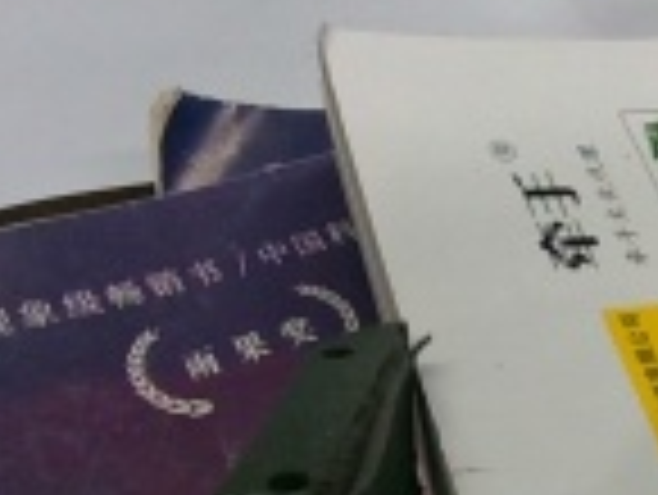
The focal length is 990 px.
Of the two, the purple book at (56,379) and the surface at (478,297), the farther is the purple book at (56,379).
From the surface at (578,115) to the purple book at (56,379) it is 71 mm.
In the comparison between the surface at (510,351) and the surface at (578,115), the closer to the camera is the surface at (510,351).
Comparing how far the surface at (20,451) and the surface at (201,102) are from the camera, the nearer is the surface at (20,451).
The range from the camera to the surface at (596,488) is 86 mm.
The surface at (614,470) has a depth from the camera of 87 mm.
